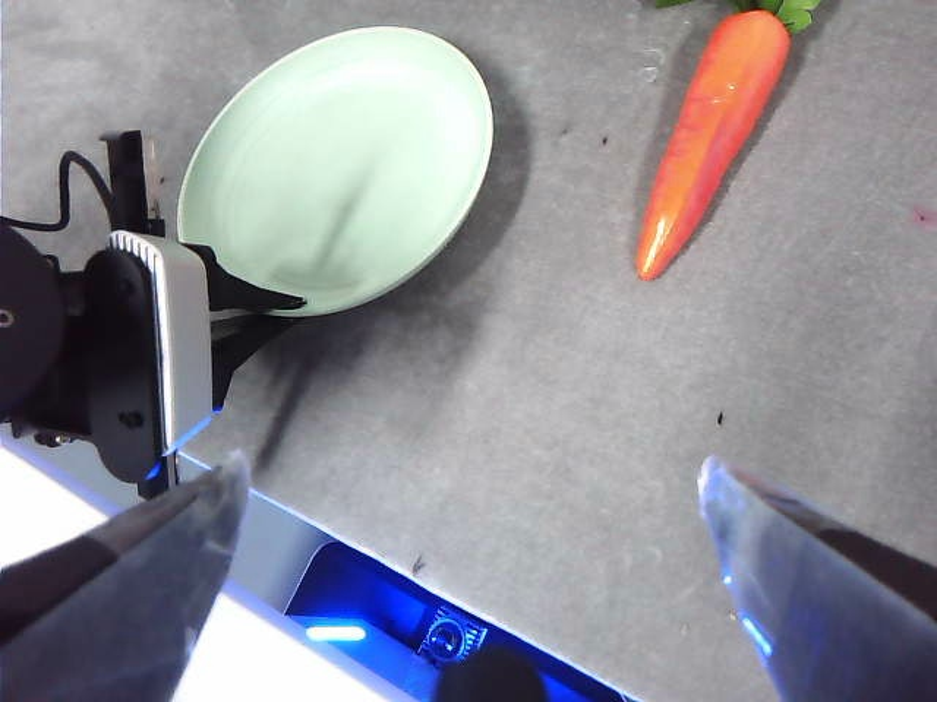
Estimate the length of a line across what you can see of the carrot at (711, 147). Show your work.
True size: about 3.3 cm
Edges: (674, 130), (735, 158)
Size in pixels = sqrt((735 - 674)^2 + (158 - 130)^2) = 67 px
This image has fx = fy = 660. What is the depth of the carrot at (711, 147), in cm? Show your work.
Distance from the camera = focal length * true size / size in pixels = 660 * 3.3 / 67 = 32.5 cm
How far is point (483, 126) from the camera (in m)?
0.364
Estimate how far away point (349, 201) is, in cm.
40.3
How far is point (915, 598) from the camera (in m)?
0.083
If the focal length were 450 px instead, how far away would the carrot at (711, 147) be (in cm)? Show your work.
Distance from the camera = focal length * true size / size in pixels = 450 * 3.3 / 67 = 22.2 cm
